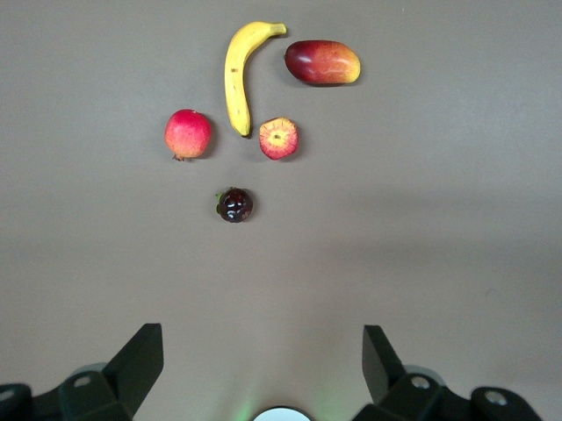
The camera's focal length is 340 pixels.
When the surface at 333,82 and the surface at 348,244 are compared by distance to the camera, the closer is the surface at 333,82.
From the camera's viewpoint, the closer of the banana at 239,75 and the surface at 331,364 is the banana at 239,75.
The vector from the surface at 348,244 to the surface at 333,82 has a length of 28.6 cm.
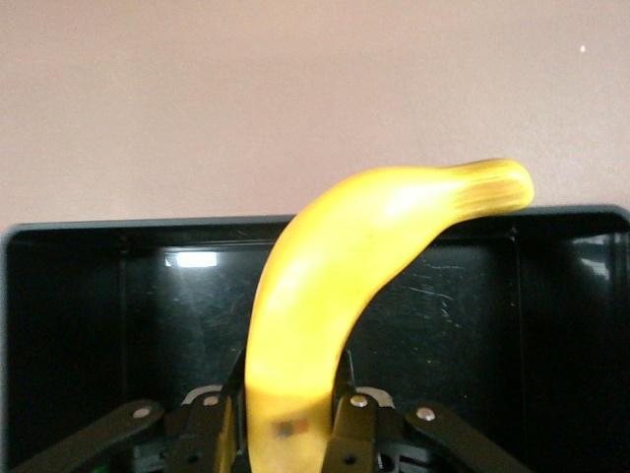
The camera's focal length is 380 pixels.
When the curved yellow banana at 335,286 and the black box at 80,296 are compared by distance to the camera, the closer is the curved yellow banana.
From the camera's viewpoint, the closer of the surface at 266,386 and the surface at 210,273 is the surface at 266,386.
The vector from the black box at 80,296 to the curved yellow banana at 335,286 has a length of 20.0 cm.
